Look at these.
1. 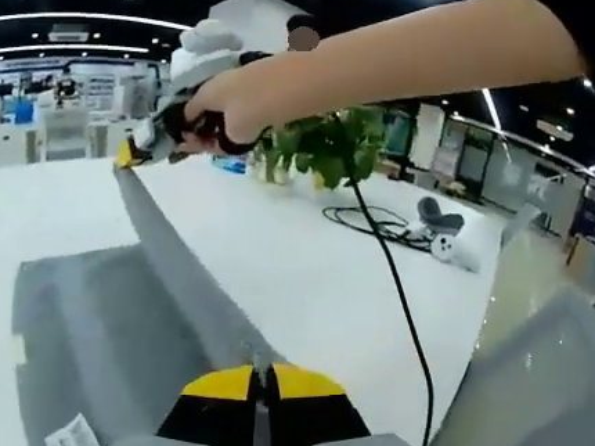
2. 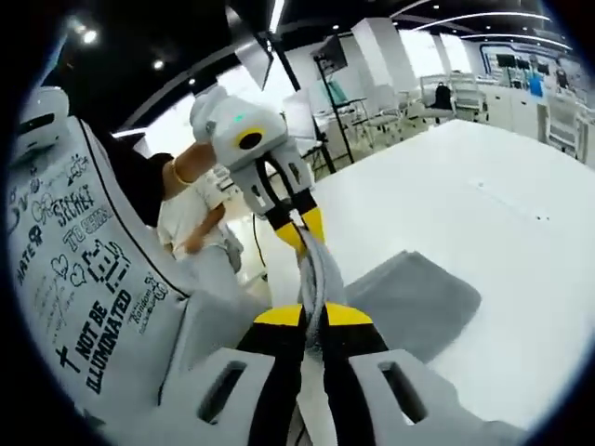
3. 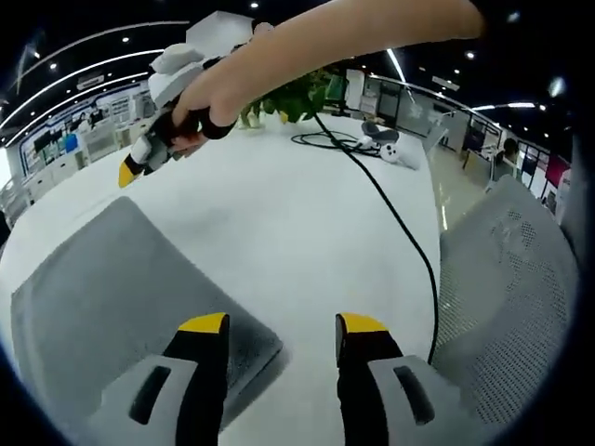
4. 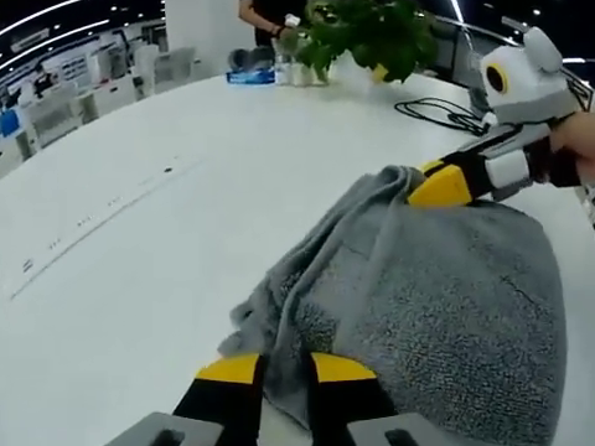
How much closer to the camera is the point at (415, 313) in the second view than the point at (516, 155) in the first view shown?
4.45 meters.

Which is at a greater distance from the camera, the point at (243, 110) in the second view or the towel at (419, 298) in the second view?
The towel at (419, 298) in the second view.

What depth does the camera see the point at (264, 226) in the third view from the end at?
0.67 meters.

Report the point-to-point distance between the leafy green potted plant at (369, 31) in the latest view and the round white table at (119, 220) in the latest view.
0.57 meters.

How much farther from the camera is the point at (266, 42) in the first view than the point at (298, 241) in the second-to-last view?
2.93 meters.

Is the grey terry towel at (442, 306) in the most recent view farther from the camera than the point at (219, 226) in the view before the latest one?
No.

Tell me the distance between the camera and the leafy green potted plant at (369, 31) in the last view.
0.44 meters.

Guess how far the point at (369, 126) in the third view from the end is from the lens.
2.77 meters.

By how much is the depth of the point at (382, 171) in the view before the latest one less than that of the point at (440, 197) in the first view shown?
1.15 meters.

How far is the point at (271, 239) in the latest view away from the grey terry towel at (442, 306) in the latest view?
0.13 meters.

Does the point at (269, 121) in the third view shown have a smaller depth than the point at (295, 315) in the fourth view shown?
No.

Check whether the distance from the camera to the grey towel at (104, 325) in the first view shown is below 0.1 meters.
No.

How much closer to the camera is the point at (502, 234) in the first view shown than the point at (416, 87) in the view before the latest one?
2.76 meters.

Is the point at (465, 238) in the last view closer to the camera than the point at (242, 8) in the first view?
Yes.

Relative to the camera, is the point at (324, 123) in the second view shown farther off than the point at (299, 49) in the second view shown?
No.

